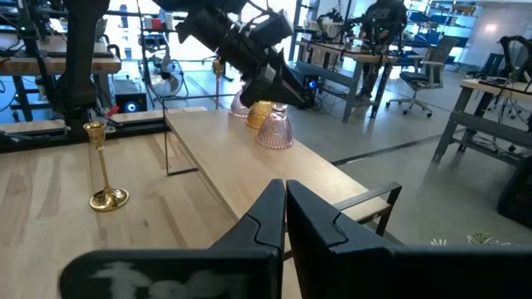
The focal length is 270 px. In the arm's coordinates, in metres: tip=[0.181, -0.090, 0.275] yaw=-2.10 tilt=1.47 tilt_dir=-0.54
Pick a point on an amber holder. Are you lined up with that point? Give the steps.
Amber holder: at (259, 114)
Spot straight below the gripper: below the image
Error right in the image ≈ -0.013 m
Error up in the image ≈ 0.414 m
Image right, in the arm's axes = (cos(yaw), sin(yaw)) = (cos(-2.10), sin(-2.10)) = (-0.505, -0.863)
Image up, in the arm's axes = (-sin(yaw), cos(yaw)) = (0.863, -0.505)
Move = error right · image right + error up · image up = -0.013 · (-0.505, -0.863) + 0.414 · (0.863, -0.505) = (0.364, -0.198) m
Target = tip + move = (0.181, -0.090) + (0.364, -0.198) = (0.545, -0.288) m
Length of the move = √(0.364² + (-0.198)²) = 0.414 m
Lined up (within 0.02 m)? 0.414 ≥ 0.02, so no
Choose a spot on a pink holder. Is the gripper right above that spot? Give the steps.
Pink holder: at (274, 128)
Spot straight below the gripper: below the image
Error right in the image ≈ 0.015 m
Error up in the image ≈ 0.353 m
Image right, in the arm's axes = (cos(yaw), sin(yaw)) = (cos(-2.10), sin(-2.10)) = (-0.505, -0.863)
Image up, in the arm's axes = (-sin(yaw), cos(yaw)) = (0.863, -0.505)
Move = error right · image right + error up · image up = 0.015 · (-0.505, -0.863) + 0.353 · (0.863, -0.505) = (0.297, -0.191) m
Target = tip + move = (0.181, -0.090) + (0.297, -0.191) = (0.478, -0.281) m
Length of the move = √(0.297² + (-0.191)²) = 0.353 m
Lined up (within 0.02 m)? 0.353 ≥ 0.02, so no
